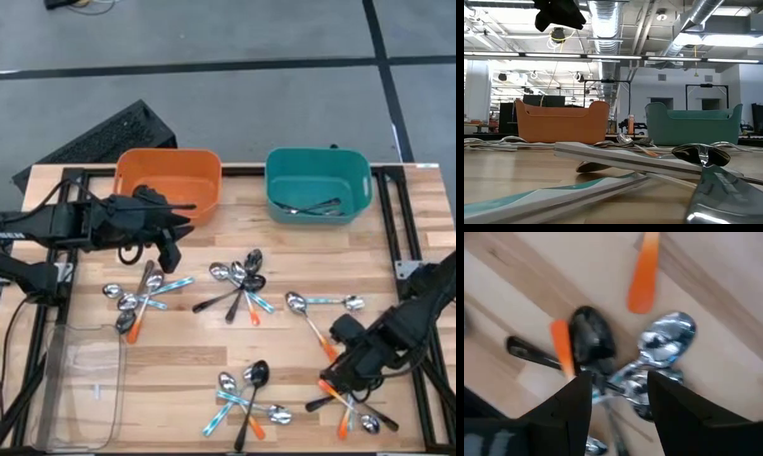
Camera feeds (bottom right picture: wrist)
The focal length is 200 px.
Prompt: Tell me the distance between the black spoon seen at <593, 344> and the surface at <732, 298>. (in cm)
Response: Roughly 11.4 cm in a straight line.

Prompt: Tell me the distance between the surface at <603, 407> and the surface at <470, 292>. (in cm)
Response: Roughly 17.6 cm in a straight line.

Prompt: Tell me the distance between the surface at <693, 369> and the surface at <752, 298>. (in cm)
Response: Roughly 7.1 cm in a straight line.

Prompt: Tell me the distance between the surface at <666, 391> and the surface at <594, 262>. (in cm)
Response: Roughly 12.3 cm in a straight line.

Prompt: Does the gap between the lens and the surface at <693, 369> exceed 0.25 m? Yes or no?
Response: no

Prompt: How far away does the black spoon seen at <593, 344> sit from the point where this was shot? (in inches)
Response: Maybe 6.8 in.

